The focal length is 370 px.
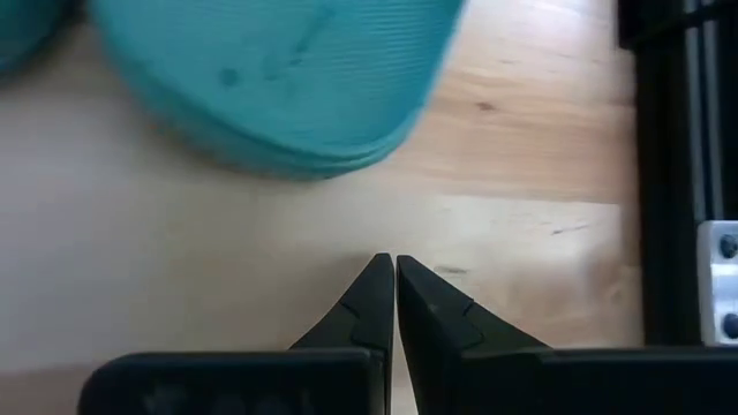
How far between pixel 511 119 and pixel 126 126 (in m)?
0.124

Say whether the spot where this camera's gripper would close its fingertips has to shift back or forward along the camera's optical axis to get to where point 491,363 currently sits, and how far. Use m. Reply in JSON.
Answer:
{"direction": "back", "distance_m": 0.064}

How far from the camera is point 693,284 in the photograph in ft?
0.478

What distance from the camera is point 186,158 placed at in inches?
3.81

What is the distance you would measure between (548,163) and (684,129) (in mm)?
60

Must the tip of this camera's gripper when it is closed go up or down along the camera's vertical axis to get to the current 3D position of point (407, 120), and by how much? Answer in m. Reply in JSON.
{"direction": "up", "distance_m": 0.045}

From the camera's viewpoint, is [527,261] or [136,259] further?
[527,261]

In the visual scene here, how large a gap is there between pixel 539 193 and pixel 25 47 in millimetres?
157

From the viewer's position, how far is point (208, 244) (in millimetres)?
98

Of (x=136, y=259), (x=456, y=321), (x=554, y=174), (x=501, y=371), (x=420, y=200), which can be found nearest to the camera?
(x=501, y=371)

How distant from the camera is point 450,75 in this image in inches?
5.16

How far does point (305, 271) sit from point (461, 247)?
0.178ft

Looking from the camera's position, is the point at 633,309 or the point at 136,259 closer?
the point at 136,259

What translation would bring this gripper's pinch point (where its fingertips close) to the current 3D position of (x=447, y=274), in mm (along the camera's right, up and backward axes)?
(16, -4, -16)

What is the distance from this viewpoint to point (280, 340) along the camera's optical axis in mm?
103

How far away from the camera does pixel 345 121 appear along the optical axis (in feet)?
0.352

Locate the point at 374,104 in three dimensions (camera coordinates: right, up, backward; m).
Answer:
(0.002, 0.030, -0.111)

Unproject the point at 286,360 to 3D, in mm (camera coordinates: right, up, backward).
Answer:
(-8, -14, -35)

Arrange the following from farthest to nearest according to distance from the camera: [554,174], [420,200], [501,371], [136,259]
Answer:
1. [554,174]
2. [420,200]
3. [136,259]
4. [501,371]

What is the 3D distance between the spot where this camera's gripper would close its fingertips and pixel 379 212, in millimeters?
19

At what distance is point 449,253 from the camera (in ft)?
0.412

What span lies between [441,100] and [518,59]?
41 millimetres

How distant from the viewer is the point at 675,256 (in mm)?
152

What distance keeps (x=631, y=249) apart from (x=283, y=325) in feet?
0.490

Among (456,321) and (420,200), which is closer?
(456,321)

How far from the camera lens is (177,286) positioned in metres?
0.094

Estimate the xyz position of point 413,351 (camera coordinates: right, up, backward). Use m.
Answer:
(0.010, -0.032, -0.084)
